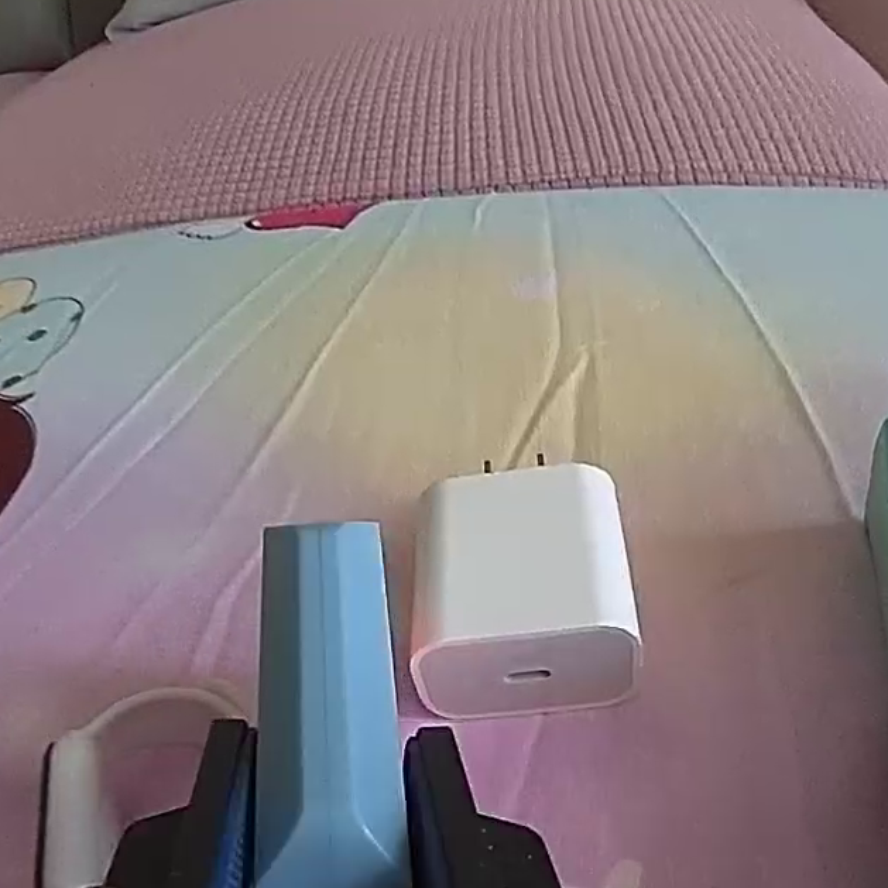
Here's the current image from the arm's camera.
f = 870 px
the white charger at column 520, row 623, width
40mm
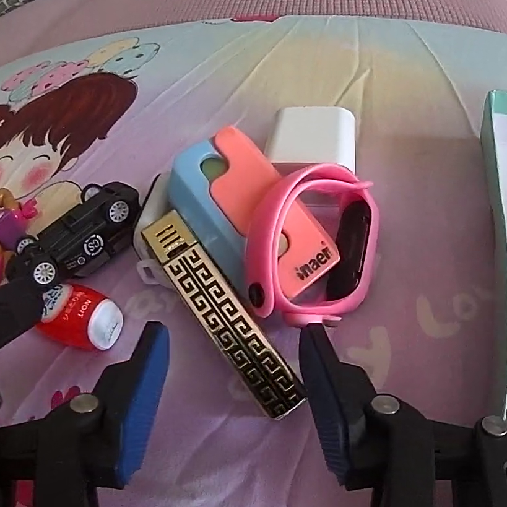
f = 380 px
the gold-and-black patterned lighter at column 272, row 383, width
14mm
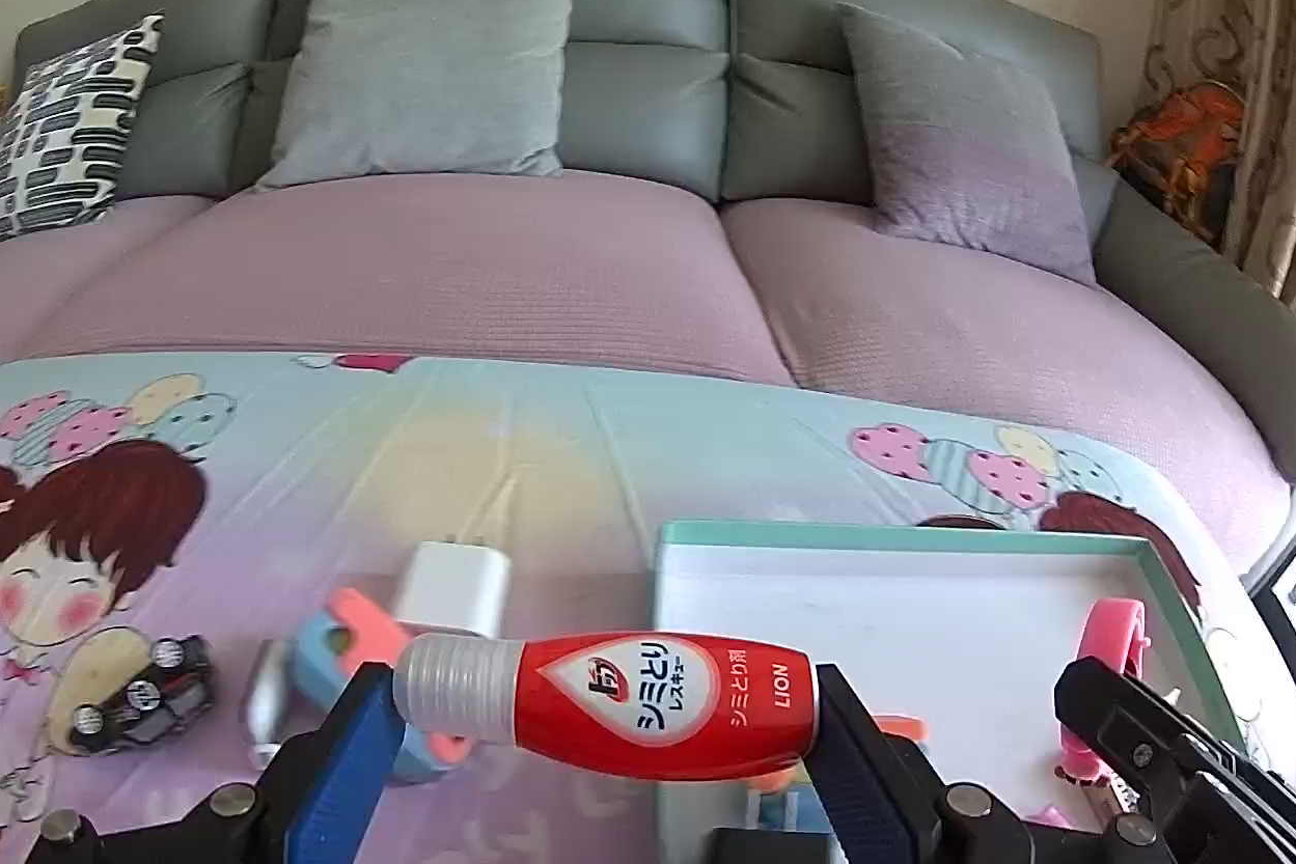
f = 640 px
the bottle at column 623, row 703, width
24mm
